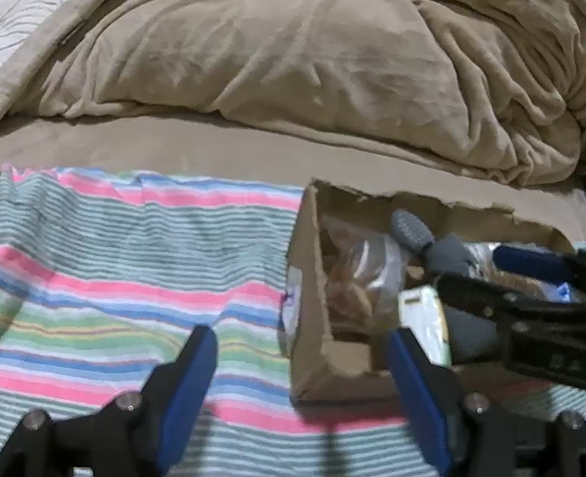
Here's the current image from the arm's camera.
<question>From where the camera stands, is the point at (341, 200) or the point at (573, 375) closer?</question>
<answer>the point at (573, 375)</answer>
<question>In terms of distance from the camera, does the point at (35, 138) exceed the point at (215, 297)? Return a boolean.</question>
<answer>true</answer>
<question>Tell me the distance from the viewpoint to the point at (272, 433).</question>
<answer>16.6 cm</answer>
